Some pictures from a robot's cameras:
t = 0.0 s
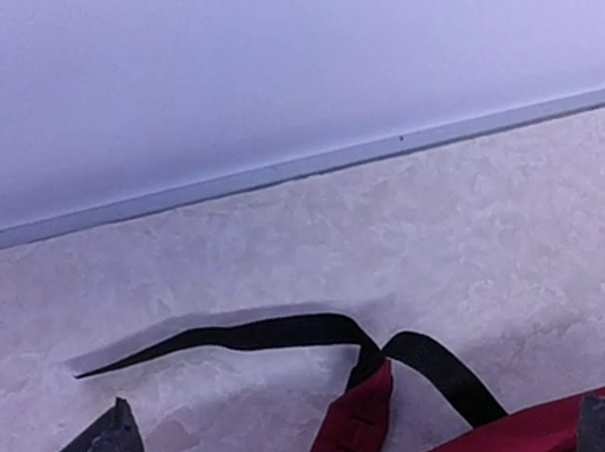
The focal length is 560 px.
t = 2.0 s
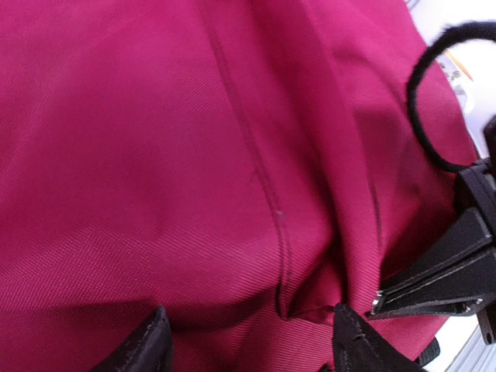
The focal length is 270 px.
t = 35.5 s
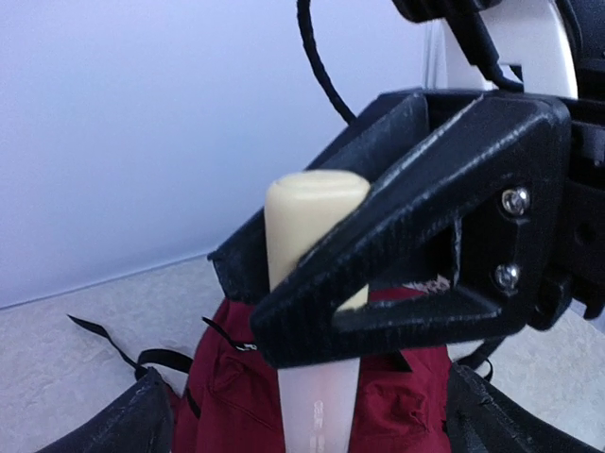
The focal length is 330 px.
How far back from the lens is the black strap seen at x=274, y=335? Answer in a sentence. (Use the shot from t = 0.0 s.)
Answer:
Measured from the camera, the black strap seen at x=274, y=335 is 0.396 metres away.
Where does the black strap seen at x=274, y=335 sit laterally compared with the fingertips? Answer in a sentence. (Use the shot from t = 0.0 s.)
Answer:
I need to move sideways to line up with the black strap seen at x=274, y=335, and the move is 0.059 metres to the left.
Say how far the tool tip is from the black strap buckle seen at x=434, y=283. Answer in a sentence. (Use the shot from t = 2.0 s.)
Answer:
From the end effector fingertips to the black strap buckle seen at x=434, y=283 it is 0.089 metres.
